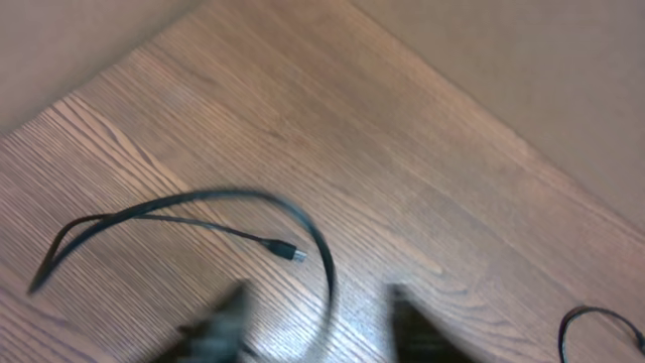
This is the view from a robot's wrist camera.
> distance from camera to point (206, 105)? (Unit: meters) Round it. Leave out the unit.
0.41
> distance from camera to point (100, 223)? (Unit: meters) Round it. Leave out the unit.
0.34
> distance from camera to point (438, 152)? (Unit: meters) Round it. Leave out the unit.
0.46
